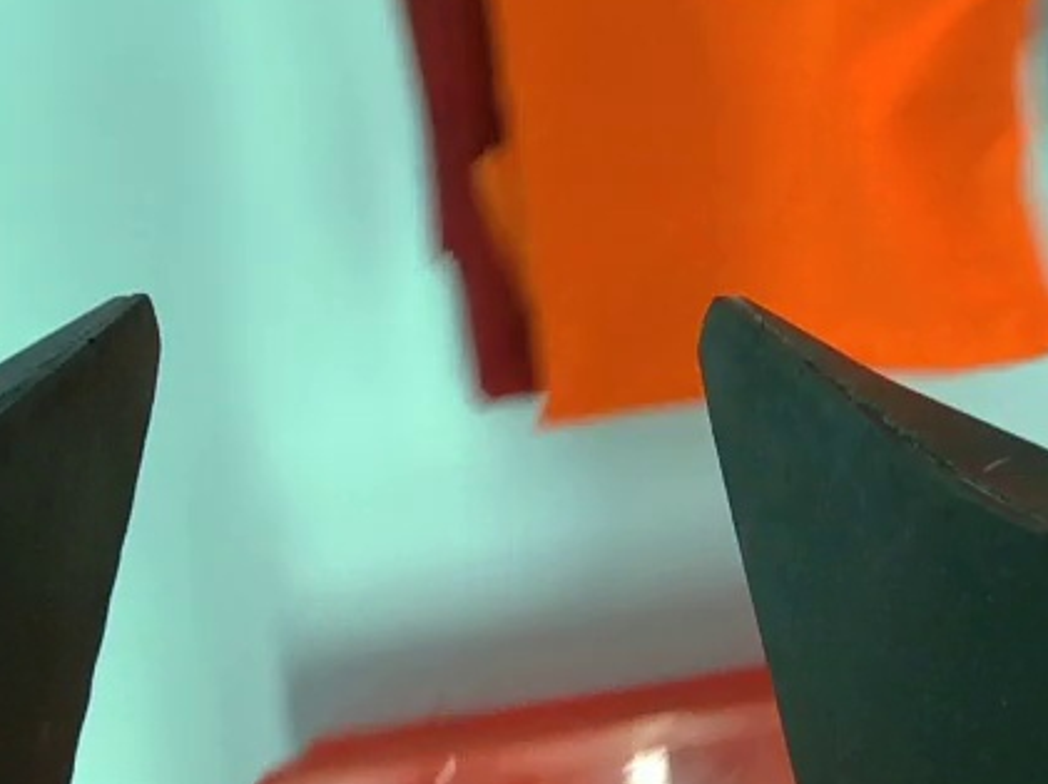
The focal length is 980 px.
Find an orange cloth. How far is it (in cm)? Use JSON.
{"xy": [757, 65], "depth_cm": 41.8}
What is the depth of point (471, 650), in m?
0.428
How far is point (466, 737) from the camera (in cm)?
39.1
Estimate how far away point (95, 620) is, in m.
0.124
